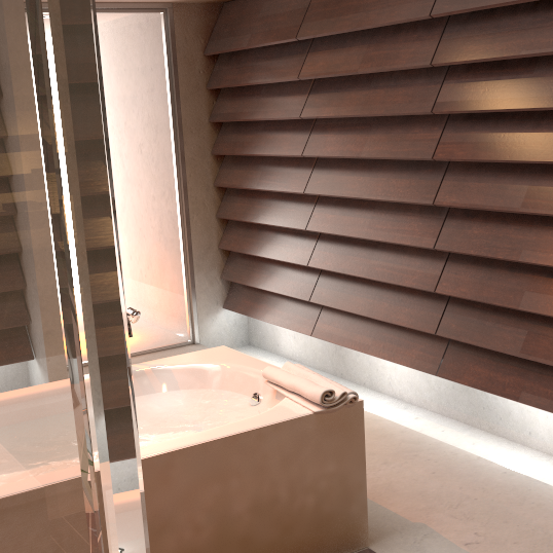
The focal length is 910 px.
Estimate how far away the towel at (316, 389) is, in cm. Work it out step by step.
Edges: (265, 367), (342, 404)
Real span: about 27.5 cm
Span in pixels = sqrt((342 - 265)^2 + (404 - 367)^2) = 85 px
Depth = focal length * real span / span in pixels = 910 * 27.5 / 85 = 294.4 cm
